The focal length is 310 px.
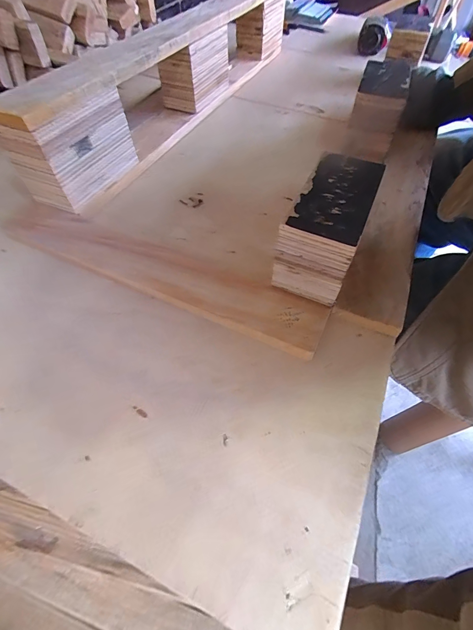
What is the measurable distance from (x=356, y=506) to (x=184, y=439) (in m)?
0.12

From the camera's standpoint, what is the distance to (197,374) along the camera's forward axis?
0.26 m

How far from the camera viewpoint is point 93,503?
0.692ft

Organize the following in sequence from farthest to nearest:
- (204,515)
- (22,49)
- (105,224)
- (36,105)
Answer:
(22,49) → (105,224) → (36,105) → (204,515)

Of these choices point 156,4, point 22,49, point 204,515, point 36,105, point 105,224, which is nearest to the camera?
point 204,515

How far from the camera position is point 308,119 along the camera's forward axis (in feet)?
1.67

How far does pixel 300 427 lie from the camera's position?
23.2 cm

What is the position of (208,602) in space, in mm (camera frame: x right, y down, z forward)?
(-15, 161, 182)

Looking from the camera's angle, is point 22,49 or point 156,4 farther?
point 156,4

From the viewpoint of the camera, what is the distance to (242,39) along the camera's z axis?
598 mm

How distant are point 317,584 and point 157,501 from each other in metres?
0.11

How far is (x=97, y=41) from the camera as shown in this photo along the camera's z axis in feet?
1.67

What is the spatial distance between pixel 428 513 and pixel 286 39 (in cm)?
115.4

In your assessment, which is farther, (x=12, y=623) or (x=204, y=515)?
(x=12, y=623)

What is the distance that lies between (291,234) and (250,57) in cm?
59.1

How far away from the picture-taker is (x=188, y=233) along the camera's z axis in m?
0.35

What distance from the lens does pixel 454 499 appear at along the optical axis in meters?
0.71

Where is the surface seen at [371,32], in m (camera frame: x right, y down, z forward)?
(0.286, -0.601, 0.621)

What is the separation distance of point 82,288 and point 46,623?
0.50 meters

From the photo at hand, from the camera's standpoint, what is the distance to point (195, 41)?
0.41 m

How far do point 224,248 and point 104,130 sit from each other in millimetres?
190

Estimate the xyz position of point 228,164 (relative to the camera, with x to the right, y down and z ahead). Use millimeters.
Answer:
(-12, -224, 449)

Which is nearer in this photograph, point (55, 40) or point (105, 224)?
point (105, 224)
